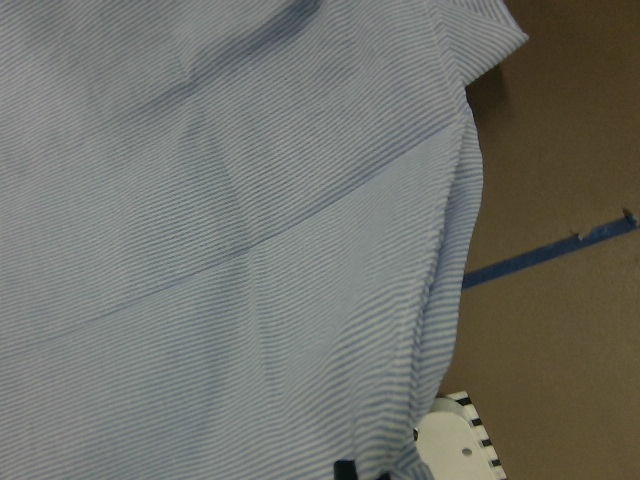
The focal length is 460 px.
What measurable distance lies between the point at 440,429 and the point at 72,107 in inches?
12.51

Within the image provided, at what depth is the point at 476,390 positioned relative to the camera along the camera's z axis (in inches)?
12.74

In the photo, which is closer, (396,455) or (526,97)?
(396,455)

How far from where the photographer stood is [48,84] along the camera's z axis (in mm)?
277

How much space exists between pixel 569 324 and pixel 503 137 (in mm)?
130

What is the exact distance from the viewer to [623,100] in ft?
0.820

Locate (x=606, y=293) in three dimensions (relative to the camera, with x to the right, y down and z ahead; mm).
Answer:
(177, 34, 286)

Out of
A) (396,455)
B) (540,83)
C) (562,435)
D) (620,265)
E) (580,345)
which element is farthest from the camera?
(562,435)

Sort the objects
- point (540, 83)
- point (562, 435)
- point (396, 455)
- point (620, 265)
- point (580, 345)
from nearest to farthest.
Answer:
point (396, 455) < point (540, 83) < point (620, 265) < point (580, 345) < point (562, 435)

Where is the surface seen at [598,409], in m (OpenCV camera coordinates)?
(0.188, 0.116, 0.313)

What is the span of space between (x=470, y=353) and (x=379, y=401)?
0.602ft

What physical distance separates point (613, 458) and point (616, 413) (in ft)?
0.126

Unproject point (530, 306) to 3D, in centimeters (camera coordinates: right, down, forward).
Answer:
(13.5, 4.4, 29.7)

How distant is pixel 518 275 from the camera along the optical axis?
29.2cm

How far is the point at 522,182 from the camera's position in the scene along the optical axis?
10.76 inches

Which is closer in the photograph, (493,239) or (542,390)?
(493,239)

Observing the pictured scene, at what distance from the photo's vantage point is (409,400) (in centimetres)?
15.6

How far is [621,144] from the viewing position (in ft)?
0.843

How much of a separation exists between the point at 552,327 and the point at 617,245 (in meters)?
0.065

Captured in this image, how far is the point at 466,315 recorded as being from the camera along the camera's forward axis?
0.308 meters

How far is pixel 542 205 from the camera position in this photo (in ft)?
0.904

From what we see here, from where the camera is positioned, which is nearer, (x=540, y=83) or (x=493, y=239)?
(x=540, y=83)

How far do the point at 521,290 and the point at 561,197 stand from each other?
6.3 cm
